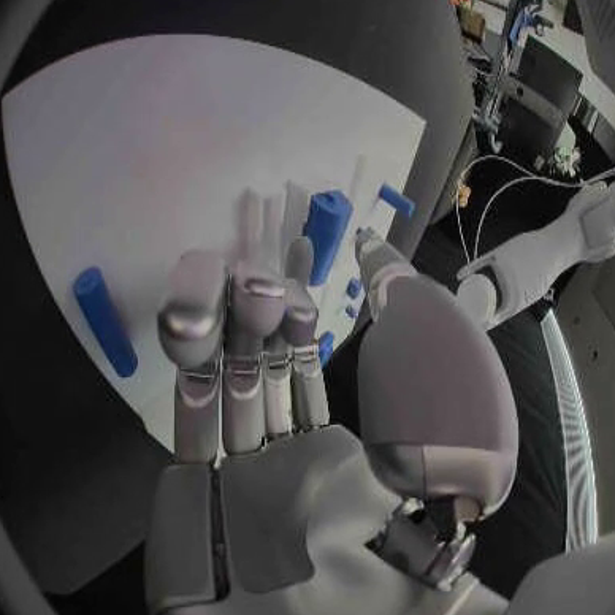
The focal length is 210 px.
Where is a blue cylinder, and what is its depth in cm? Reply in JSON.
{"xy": [328, 211], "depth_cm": 13.4}
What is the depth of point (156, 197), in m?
0.074
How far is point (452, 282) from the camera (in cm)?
173.7
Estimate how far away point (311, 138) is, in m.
0.128
